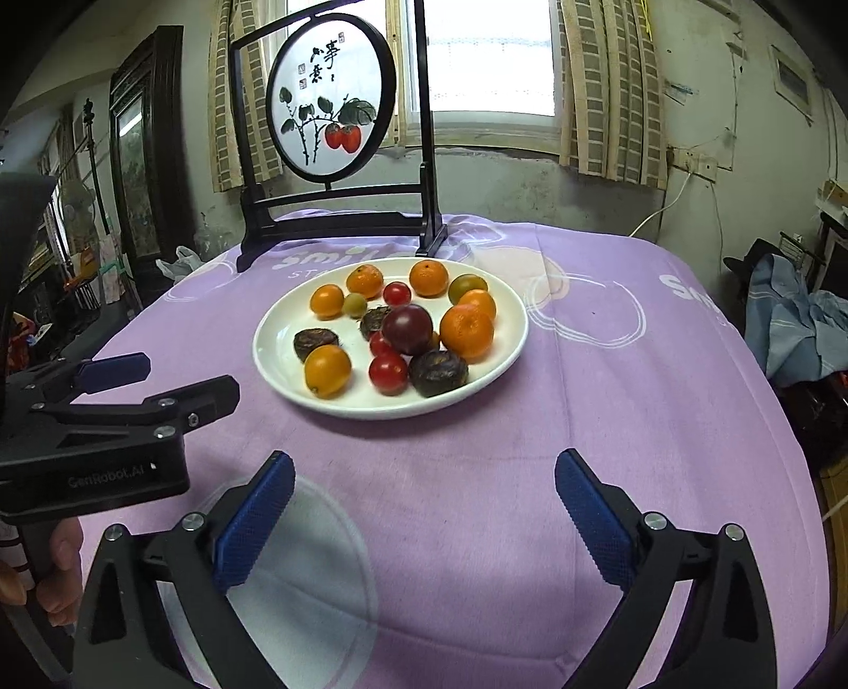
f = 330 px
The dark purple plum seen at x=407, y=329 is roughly 0.038 m across.
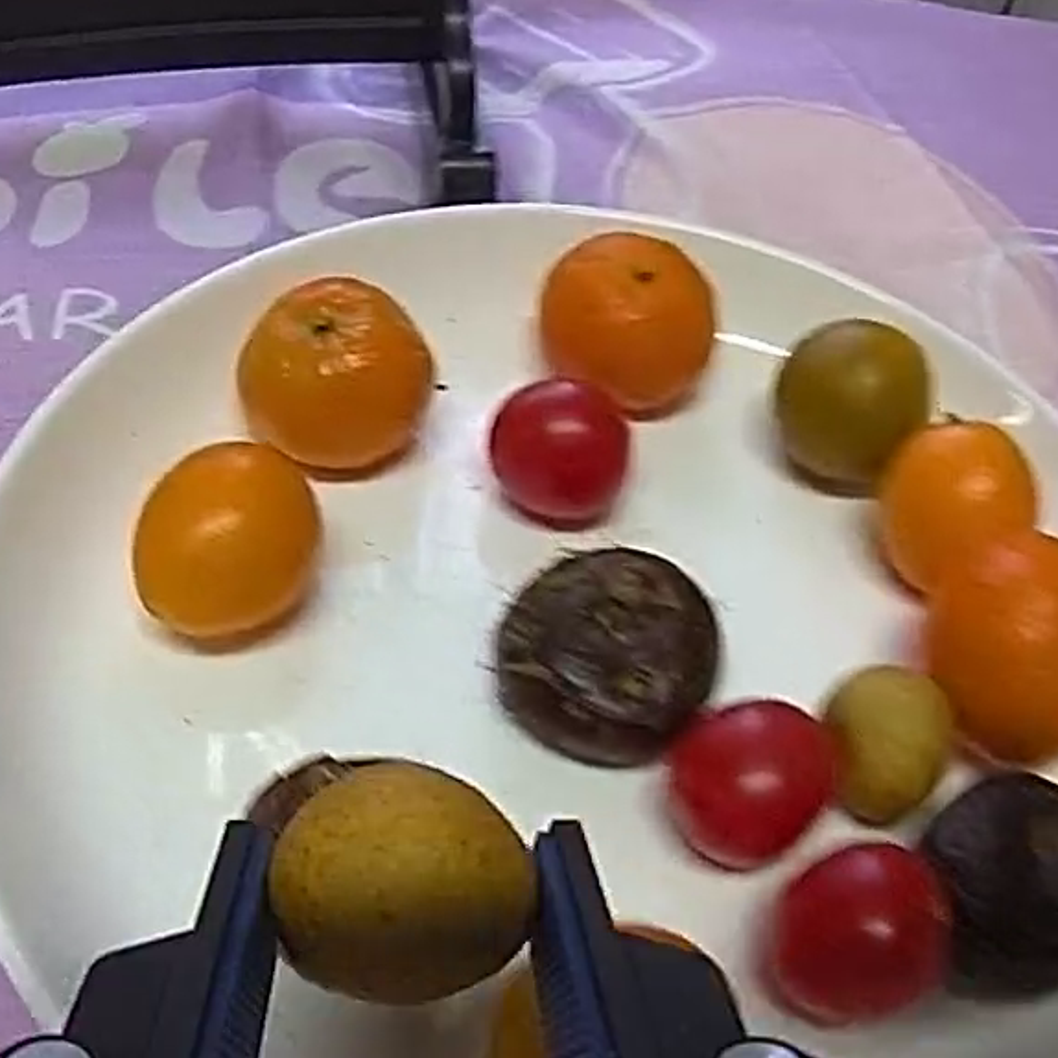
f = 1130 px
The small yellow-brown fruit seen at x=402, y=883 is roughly 0.027 m across.
